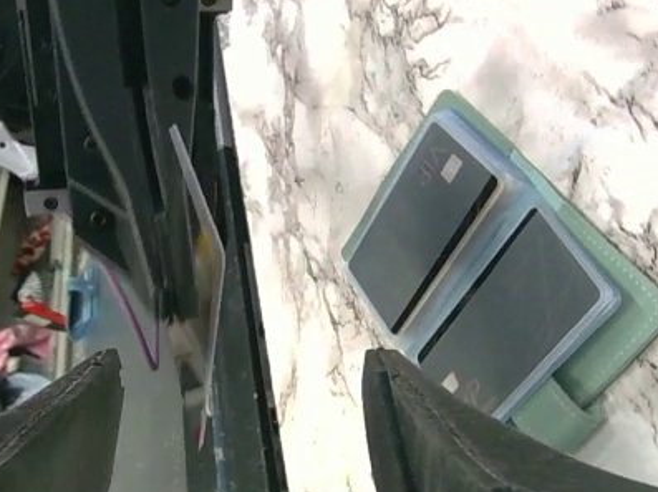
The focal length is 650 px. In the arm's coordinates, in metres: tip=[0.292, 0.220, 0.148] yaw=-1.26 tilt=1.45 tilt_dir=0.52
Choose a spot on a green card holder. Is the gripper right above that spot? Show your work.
Green card holder: pixel (561, 411)
Where the gripper would land: (622, 427)
Gap right in the image ≈ -0.012 m
Gap up in the image ≈ 0.007 m
Image right, in the arm's axes = (cos(yaw), sin(yaw)) = (cos(-1.26), sin(-1.26)) = (0.306, -0.952)
Image up, in the arm's axes = (-sin(yaw), cos(yaw)) = (0.952, 0.306)
Move = gap right × image right + gap up × image up = -0.012 × (0.306, -0.952) + 0.007 × (0.952, 0.306) = (0.003, 0.014) m
Goal = tip + move = (0.292, 0.220) + (0.003, 0.014) = (0.295, 0.234) m
Length of the move = √(0.003² + 0.014²) = 0.014 m
Lined up (within 0.02 m)? 0.014 < 0.02, so yes
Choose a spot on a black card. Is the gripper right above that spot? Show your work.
Black card: pixel (443, 188)
Where the gripper would land: (622, 427)
Gap right in the image ≈ -0.043 m
Gap up in the image ≈ 0.112 m
Image right, in the arm's axes = (cos(yaw), sin(yaw)) = (cos(-1.26), sin(-1.26)) = (0.306, -0.952)
Image up, in the arm's axes = (-sin(yaw), cos(yaw)) = (0.952, 0.306)
Move = gap right × image right + gap up × image up = -0.043 × (0.306, -0.952) + 0.112 × (0.952, 0.306) = (0.093, 0.075) m
Goal = tip + move = (0.292, 0.220) + (0.093, 0.075) = (0.385, 0.295) m
Length of the move = √(0.093² + 0.075²) = 0.119 m
Lined up (within 0.02 m)? 0.119 ≥ 0.02, so no
